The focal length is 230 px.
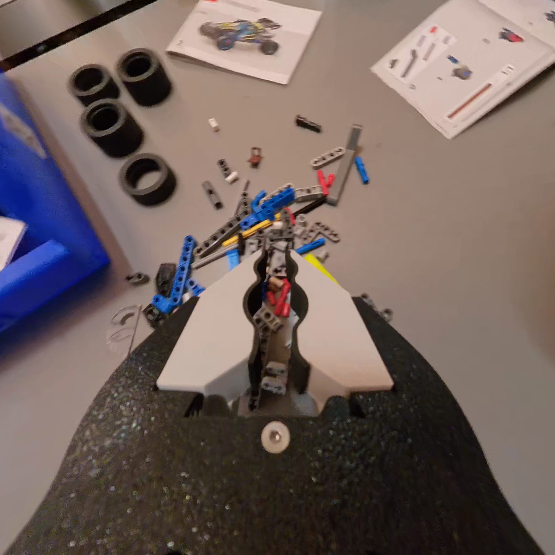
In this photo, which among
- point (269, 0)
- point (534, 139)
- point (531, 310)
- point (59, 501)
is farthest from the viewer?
point (269, 0)

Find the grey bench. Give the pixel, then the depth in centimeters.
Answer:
(435, 240), 17.8 centimeters

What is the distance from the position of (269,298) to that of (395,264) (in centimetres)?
9.8

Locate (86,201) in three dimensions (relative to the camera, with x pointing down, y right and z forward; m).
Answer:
(-0.067, -0.168, 0.205)

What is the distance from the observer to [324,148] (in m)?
0.205

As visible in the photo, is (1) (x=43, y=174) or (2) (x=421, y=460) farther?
(1) (x=43, y=174)

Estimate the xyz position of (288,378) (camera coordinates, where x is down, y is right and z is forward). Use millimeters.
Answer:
(68, 7, 158)

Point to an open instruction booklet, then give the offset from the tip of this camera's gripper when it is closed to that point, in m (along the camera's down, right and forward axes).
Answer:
[468,66], offset (-0.167, 0.164, 0.047)

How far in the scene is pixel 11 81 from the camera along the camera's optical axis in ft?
0.814

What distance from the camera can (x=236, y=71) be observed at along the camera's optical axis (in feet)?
0.756

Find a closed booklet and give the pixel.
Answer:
(246,39)

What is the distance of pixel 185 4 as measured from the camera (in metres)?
0.262

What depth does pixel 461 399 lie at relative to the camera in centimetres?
15.0

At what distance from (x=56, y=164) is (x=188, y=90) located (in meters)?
0.141

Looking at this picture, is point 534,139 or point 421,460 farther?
point 534,139

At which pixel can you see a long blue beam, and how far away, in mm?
(180, 273), 176 mm

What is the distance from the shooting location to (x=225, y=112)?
8.72 inches

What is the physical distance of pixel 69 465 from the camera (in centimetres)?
4.9

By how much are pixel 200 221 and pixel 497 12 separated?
0.346 metres

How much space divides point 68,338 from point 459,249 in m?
0.302

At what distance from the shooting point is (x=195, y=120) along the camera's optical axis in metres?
0.221

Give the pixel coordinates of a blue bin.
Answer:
[45,240]

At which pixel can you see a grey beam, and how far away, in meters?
(345, 168), 0.190 meters
